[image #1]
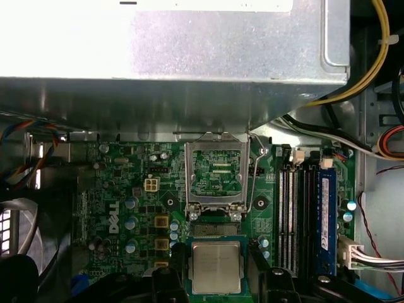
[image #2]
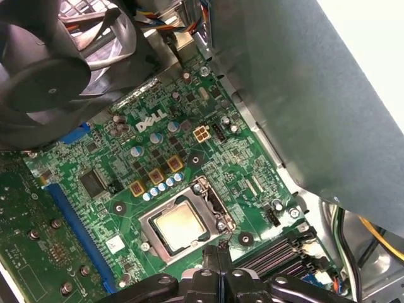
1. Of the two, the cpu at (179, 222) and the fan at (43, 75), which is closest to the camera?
The fan.
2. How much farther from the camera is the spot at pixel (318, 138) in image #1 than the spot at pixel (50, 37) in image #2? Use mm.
123 millimeters.
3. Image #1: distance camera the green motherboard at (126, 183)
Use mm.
207 millimeters.
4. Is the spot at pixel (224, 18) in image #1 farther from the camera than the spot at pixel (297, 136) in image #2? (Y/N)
N.
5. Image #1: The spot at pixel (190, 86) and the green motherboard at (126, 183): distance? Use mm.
153 millimeters.
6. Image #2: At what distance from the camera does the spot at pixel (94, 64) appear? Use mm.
130 millimeters.
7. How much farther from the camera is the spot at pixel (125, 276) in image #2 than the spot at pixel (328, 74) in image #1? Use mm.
140 millimeters.
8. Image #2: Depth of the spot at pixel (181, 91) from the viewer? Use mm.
202 millimeters.
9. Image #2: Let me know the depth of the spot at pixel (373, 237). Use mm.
204 millimeters.
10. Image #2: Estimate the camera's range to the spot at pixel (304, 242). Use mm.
185 millimeters.
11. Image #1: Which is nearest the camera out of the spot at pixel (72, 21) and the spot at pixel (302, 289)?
The spot at pixel (72, 21).
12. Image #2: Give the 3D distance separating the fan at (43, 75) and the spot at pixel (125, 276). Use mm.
173 millimeters.
